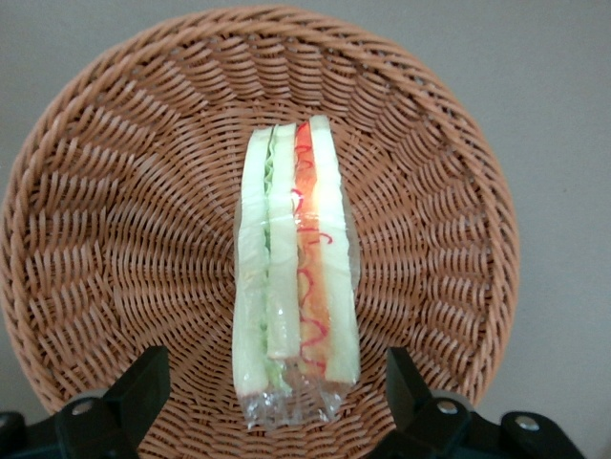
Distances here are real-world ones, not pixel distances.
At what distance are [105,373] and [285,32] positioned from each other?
236 mm

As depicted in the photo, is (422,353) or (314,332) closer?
(314,332)

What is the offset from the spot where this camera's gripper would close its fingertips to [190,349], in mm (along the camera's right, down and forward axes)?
(-69, 27, 92)

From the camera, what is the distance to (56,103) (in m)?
0.197

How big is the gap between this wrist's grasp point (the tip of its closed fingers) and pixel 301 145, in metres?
0.094

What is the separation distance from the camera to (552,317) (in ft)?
0.895

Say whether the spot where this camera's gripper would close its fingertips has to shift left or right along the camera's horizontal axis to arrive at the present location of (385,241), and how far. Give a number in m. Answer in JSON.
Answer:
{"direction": "right", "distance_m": 0.063}

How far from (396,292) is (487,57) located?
17.1 centimetres

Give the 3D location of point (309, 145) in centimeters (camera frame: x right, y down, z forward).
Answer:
(0.1, -4.1, 17.0)

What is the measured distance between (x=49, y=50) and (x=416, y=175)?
10.08 inches

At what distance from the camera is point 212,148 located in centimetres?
24.2

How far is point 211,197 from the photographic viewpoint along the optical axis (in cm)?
24.6

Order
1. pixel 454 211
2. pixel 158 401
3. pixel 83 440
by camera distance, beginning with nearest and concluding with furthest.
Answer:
pixel 83 440
pixel 158 401
pixel 454 211

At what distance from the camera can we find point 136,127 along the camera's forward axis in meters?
0.226

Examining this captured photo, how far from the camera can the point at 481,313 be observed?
0.216 m

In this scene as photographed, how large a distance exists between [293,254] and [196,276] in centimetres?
12.5

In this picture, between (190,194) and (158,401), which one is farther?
(190,194)

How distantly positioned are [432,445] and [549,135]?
251 mm

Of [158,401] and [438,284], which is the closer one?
[158,401]

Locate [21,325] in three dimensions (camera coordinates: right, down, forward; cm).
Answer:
(-16.6, 5.3, 21.3)

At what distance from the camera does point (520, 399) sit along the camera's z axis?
280 millimetres

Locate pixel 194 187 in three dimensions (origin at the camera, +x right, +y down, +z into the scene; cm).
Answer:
(-7.6, -3.1, 24.6)

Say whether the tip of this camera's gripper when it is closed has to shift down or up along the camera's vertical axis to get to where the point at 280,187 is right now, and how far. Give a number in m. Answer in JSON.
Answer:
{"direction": "up", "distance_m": 0.073}

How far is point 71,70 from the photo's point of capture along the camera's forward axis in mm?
247

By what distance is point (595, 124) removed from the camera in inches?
10.15

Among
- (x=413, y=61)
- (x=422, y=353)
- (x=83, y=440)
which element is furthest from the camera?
(x=422, y=353)

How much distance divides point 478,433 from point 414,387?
2.1 cm
